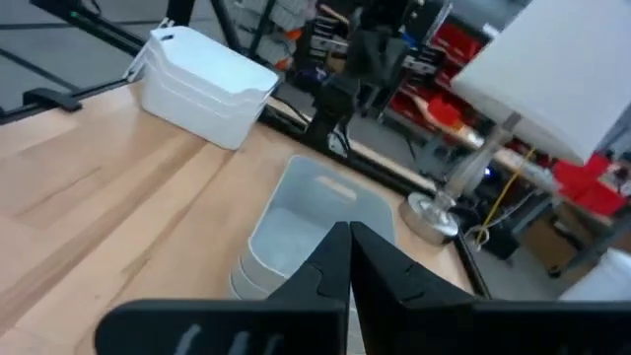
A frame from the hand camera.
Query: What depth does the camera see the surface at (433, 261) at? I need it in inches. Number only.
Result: 22.5
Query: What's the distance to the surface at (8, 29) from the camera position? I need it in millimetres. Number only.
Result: 1958
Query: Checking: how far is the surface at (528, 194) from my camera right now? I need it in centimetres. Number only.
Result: 307.1
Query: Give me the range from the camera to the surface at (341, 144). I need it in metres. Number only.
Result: 0.742
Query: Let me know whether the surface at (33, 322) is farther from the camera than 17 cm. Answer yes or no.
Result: Yes
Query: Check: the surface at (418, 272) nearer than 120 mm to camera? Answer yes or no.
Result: Yes
